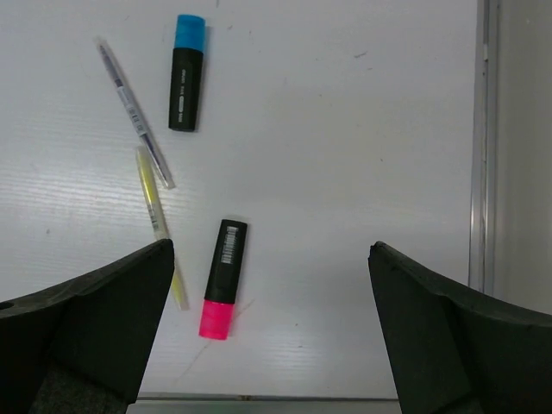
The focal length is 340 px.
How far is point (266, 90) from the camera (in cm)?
32.2
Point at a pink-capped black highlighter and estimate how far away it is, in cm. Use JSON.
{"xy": [222, 278], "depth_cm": 29.5}
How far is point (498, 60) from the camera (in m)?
0.351
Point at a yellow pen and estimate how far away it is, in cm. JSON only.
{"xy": [159, 224], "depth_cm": 30.5}
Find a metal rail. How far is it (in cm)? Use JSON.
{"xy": [479, 129], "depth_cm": 34.2}
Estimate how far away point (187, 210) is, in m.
0.309
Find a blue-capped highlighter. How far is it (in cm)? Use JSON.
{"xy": [185, 73], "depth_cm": 30.2}
